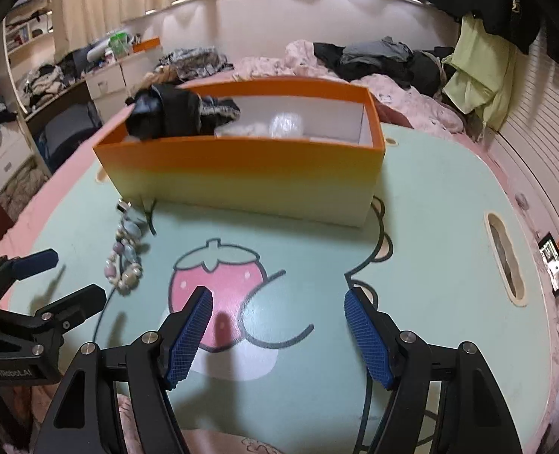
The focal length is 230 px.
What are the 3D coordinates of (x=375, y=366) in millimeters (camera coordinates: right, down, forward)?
(40, 57, 77)

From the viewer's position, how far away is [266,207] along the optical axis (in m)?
0.174

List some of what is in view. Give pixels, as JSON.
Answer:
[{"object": "pastel beaded bracelet", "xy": [126, 258]}]

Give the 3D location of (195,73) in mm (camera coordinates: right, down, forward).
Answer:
(-490, -920, 1101)

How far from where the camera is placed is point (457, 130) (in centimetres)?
62.9

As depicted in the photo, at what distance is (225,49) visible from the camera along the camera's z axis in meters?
1.085

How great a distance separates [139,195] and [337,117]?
22.0 centimetres

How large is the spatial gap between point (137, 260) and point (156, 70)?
136.5cm

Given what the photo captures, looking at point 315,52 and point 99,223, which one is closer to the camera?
point 99,223

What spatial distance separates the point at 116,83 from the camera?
89.9 centimetres

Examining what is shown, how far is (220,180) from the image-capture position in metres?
0.163

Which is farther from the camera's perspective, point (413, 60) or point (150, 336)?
point (413, 60)

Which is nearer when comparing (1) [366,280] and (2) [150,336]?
(2) [150,336]

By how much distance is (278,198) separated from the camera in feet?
0.542

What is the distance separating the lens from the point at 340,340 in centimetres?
11.6

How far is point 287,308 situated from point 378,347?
0.210 ft

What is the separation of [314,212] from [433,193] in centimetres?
13.4

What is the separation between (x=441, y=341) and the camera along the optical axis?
0.107 m
